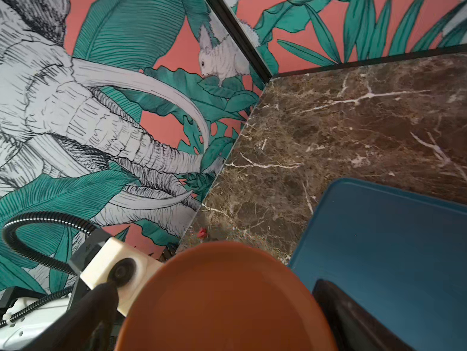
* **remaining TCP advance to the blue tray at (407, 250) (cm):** 17.8
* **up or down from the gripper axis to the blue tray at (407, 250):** down
